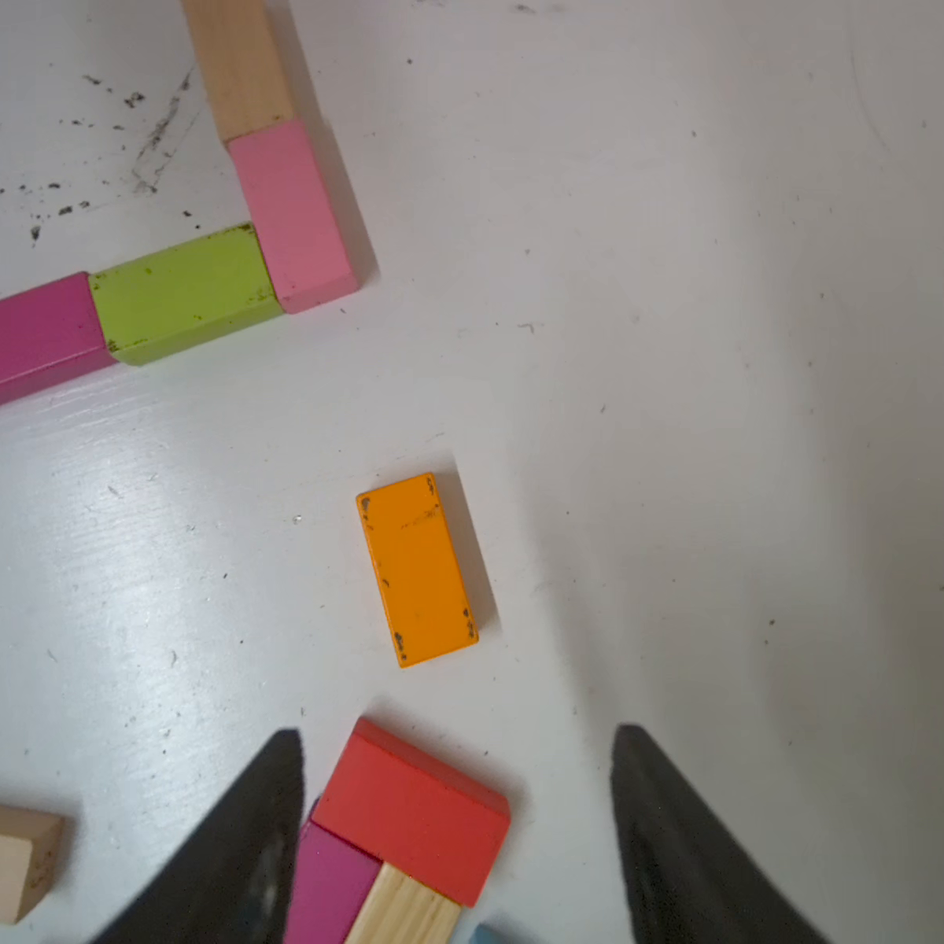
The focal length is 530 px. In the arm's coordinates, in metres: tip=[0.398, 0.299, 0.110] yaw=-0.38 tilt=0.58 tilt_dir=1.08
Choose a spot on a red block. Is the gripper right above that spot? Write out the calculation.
Red block: pixel (412, 809)
Going straight down, the gripper lands at: (430, 655)
Offset right in the picture ~ -0.005 m
Offset up in the picture ~ -0.047 m
Picture right, in the arm's axes = (cos(yaw), sin(yaw)) = (cos(-0.38), sin(-0.38)) = (0.929, -0.371)
Picture up, in the arm's axes = (-sin(yaw), cos(yaw)) = (0.371, 0.929)
Move = offset right * picture right + offset up * picture up = -0.005 * (0.929, -0.371) + (-0.047) * (0.371, 0.929) = (-0.022, -0.042) m
Goal = tip + move = (0.398, 0.299) + (-0.022, -0.042) = (0.376, 0.257) m
Distance to move = sqrt((-0.022)**2 + (-0.042)**2) = 0.047 m
Lined up (within 0.02 m)? 0.047 >= 0.02, so no
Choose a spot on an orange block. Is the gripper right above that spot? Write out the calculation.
Orange block: pixel (416, 569)
Going straight down, the gripper lands at: (430, 655)
Offset right in the picture ~ -0.004 m
Offset up in the picture ~ 0.027 m
Picture right, in the arm's axes = (cos(yaw), sin(yaw)) = (cos(-0.38), sin(-0.38)) = (0.929, -0.371)
Picture up, in the arm's axes = (-sin(yaw), cos(yaw)) = (0.371, 0.929)
Move = offset right * picture right + offset up * picture up = -0.004 * (0.929, -0.371) + 0.027 * (0.371, 0.929) = (0.006, 0.027) m
Goal = tip + move = (0.398, 0.299) + (0.006, 0.027) = (0.404, 0.326) m
Distance to move = sqrt(0.006**2 + 0.027**2) = 0.028 m
Lined up (within 0.02 m)? 0.028 >= 0.02, so no
